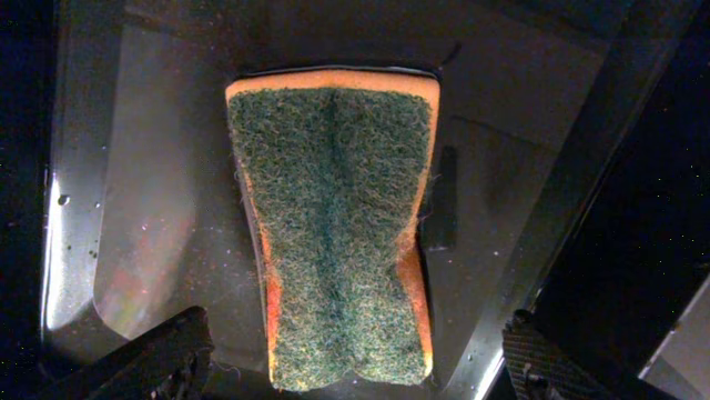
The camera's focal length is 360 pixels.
Input: Where along the depth axis is the point at x=312, y=210, counting from the camera? In centimetres, please. Leave out the unit.
Output: 9.5
Input: Let me know the depth of the point at x=36, y=377. In centimetres, please. Leave out the unit.
Output: 14.2
Input: The point at x=419, y=305 from the point at x=125, y=86, distance? In centimetres, please. Leave out the unit.
Output: 11.0
Input: The point at x=125, y=86 is less than 5 cm from camera, true? Yes or no?
Output: No
Input: What distance is the point at x=359, y=102 from the camera at? In centimetres, please. Leave out the unit.
Output: 8.5
